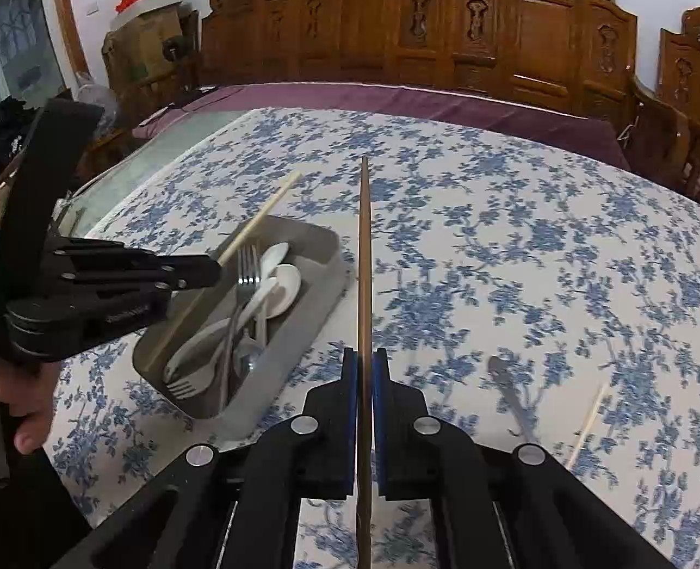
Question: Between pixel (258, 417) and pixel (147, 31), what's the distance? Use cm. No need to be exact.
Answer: 206 cm

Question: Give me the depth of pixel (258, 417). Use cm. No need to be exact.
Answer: 25 cm

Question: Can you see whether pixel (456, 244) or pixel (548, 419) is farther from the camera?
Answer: pixel (456, 244)

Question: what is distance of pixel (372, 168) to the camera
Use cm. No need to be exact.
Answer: 49 cm

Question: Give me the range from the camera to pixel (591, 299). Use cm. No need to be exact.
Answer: 29 cm

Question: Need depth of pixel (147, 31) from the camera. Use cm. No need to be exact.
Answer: 119 cm

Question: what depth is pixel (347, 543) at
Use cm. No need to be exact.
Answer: 18 cm

